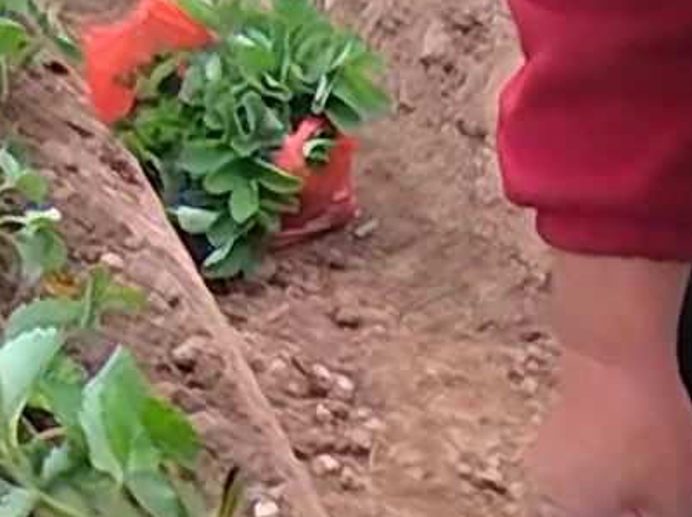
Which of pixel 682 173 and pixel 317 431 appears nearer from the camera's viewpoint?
pixel 682 173

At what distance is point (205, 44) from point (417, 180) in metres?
0.296

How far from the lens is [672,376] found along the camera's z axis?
0.479 metres

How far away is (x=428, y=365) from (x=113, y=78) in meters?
0.494

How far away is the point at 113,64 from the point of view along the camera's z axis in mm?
1325

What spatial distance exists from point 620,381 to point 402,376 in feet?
2.112

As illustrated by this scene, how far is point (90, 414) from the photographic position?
50.3cm

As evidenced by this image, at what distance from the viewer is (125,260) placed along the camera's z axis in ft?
2.976

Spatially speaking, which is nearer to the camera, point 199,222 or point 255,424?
point 255,424

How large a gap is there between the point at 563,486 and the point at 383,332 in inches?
28.15

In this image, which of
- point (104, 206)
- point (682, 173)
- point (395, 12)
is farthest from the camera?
point (395, 12)

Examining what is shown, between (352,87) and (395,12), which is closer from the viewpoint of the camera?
(352,87)

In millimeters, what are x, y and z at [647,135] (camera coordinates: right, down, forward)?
(111, -45, 436)

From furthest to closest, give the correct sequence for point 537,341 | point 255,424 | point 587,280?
point 537,341
point 255,424
point 587,280

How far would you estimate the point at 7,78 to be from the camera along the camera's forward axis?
45.56 inches

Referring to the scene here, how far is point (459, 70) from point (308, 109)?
0.270m

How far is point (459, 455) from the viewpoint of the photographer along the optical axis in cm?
101.3

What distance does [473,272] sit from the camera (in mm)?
1250

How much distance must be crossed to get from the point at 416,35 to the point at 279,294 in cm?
45.0

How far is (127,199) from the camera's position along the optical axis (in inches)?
42.00

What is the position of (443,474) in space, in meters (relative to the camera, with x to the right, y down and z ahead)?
(0.082, 0.182, 0.997)

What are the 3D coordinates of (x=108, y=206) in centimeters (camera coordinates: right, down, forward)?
(-20.3, -4.4, 100.8)

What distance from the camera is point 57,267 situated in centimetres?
85.2
